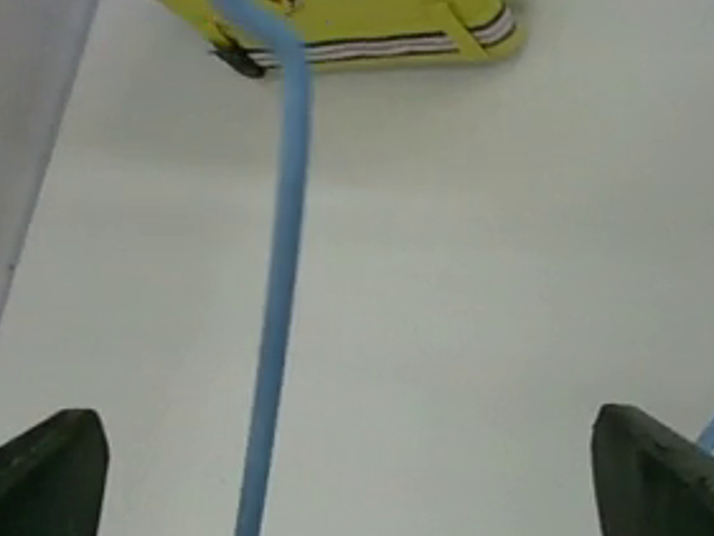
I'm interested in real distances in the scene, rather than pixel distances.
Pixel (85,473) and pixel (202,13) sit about 47.5 centimetres from each other.
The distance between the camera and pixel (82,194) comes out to 69.3 centimetres.
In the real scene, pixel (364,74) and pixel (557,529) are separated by 28.4 centimetres, point to point.
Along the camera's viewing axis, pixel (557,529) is 44.7 centimetres out.
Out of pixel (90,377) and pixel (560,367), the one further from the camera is pixel (90,377).
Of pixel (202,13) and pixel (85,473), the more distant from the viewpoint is pixel (202,13).
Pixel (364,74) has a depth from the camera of 58.7 centimetres.
